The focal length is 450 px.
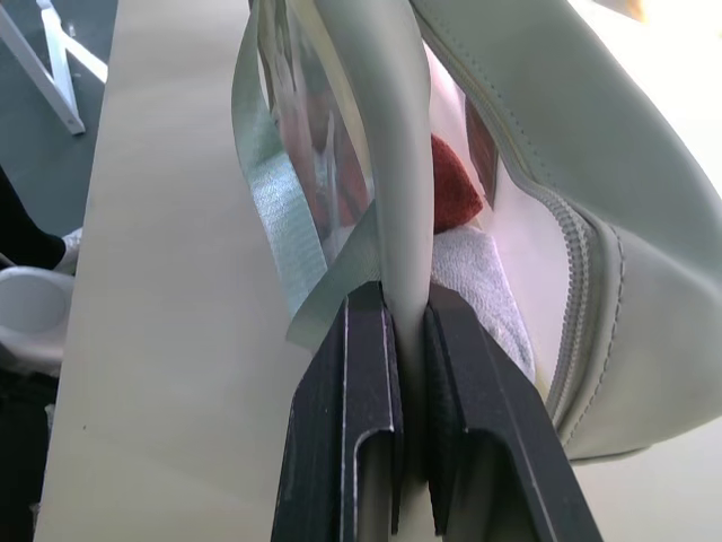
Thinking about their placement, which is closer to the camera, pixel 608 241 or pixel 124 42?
pixel 608 241

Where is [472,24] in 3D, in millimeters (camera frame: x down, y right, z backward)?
(-61, 29, -109)

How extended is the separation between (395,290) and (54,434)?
0.22m

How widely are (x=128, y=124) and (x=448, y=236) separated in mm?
268

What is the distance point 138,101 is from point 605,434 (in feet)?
1.24

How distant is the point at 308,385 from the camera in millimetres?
64

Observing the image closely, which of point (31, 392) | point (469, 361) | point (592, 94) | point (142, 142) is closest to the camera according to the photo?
point (469, 361)

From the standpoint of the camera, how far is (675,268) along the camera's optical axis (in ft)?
0.28

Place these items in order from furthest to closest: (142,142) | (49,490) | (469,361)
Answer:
1. (142,142)
2. (49,490)
3. (469,361)

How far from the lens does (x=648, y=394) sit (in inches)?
3.47

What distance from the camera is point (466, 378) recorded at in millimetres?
61

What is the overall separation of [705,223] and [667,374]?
0.116ft

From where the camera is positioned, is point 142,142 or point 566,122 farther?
point 142,142

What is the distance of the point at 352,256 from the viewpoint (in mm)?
103

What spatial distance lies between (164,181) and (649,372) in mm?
298

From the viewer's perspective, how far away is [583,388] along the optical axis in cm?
8.4

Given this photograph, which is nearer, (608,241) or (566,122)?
(608,241)

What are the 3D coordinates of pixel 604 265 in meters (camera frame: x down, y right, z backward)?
(-0.001, 0.045, -0.080)

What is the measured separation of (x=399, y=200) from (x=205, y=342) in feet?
0.62

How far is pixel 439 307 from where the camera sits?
0.242 ft

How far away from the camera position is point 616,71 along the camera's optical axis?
0.355 ft

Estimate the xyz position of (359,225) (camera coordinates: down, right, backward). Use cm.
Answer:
(-1.0, 0.1, -9.6)

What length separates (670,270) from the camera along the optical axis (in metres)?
0.09
